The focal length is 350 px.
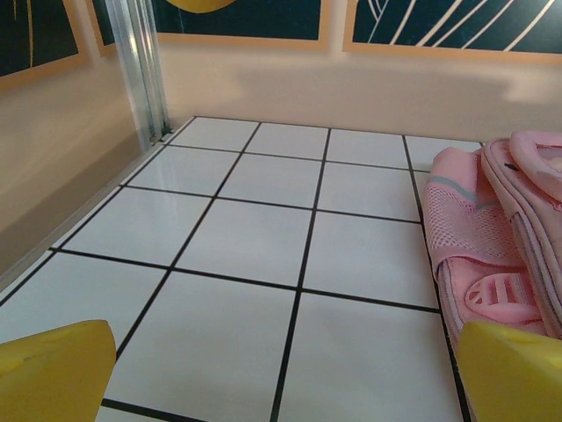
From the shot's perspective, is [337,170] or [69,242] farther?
[337,170]

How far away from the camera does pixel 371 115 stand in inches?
18.46

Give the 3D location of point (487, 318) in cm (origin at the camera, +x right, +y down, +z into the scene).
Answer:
(11.5, 5.8, 19.1)

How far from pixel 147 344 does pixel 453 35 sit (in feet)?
1.45

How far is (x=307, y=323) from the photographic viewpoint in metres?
0.23

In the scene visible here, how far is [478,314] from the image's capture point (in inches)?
7.70

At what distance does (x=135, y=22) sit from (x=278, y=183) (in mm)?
285

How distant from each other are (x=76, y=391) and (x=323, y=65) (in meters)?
0.44

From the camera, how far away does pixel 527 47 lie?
0.39 m

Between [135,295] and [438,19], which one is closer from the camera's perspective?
[135,295]

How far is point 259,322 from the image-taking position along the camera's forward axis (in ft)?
0.75

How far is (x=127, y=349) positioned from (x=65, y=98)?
0.952ft

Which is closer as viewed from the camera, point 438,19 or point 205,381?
point 205,381

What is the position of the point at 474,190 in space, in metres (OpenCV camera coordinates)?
(0.166, -0.019, 0.293)

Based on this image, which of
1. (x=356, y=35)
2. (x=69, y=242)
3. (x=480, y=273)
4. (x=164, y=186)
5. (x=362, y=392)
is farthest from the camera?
(x=356, y=35)

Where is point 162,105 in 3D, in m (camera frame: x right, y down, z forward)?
(-0.172, -0.159, 0.511)

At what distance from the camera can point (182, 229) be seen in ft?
1.00

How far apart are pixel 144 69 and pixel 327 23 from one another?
0.814 feet

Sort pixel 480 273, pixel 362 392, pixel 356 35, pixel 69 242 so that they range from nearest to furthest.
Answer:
pixel 362 392
pixel 480 273
pixel 69 242
pixel 356 35

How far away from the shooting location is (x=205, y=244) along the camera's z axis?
0.29 m

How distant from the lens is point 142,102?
488 mm

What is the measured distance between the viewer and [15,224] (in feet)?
1.05

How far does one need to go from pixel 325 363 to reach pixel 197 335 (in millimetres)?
81
